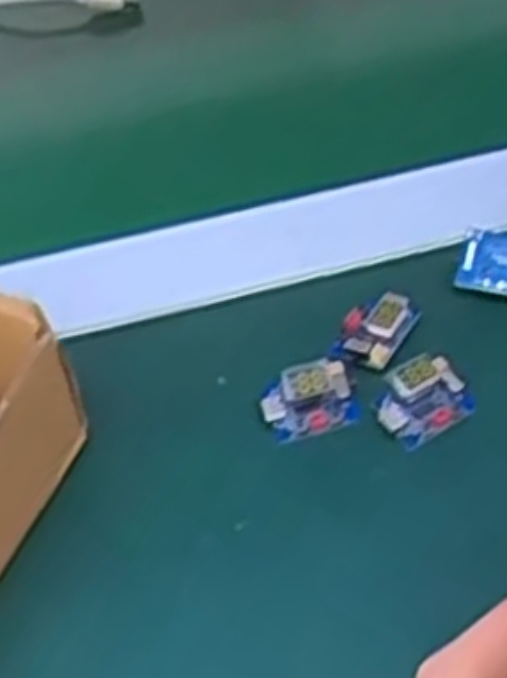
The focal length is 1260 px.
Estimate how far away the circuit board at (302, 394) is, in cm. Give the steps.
Opposite edges: (260, 412), (354, 387)
Actual size: about 3.2 cm
Apparent size = sqrt((354 - 260)^2 + (412 - 387)^2) = 97 px
Distance = focal length * actual size / apparent size = 1260 * 3.2 / 97 = 41.6 cm
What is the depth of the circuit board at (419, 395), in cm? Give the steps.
Opposite edges: (380, 425), (460, 377)
Actual size: about 3.1 cm
Apparent size = sqrt((460 - 380)^2 + (425 - 377)^2) = 93 px
Distance = focal length * actual size / apparent size = 1260 * 3.1 / 93 = 42.0 cm
